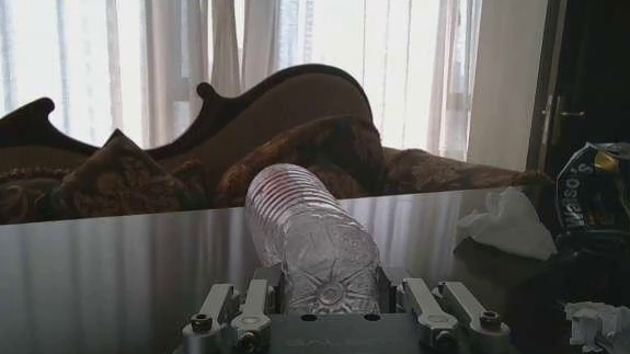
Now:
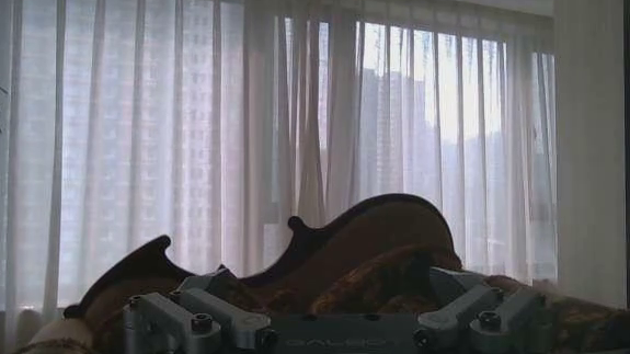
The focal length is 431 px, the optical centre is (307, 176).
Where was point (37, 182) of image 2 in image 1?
out of view
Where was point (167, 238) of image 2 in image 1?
[49, 101]
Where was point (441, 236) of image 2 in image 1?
[360, 109]
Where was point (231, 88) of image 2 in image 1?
out of view
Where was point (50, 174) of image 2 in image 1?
out of view
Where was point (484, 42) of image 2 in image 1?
out of view
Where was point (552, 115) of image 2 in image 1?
[478, 0]
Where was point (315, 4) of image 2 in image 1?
out of view
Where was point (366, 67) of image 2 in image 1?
out of view
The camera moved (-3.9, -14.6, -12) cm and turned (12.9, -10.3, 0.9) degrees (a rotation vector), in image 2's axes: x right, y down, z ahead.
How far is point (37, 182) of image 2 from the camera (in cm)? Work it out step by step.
In image 1: out of view, so can't triangulate
Depth by eye: about 207.4 cm
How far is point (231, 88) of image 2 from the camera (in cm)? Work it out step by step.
In image 1: out of view, so can't triangulate
Depth by eye: about 237.3 cm
